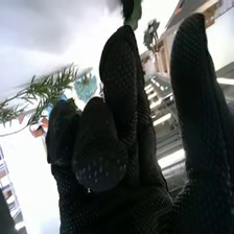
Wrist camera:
Estimate depth: pixel (73, 48).
roughly 0.119 m
How much distance separates the camera from pixel (63, 40)?
roughly 0.098 m
i need the depth for pixel (70, 27)
roughly 0.090 m
How much distance lies between pixel (91, 17) and pixel (63, 40), point to point?
roughly 0.027 m
Tell me how far into the scene pixel (91, 17) sits, measured from the camera.
roughly 0.094 m
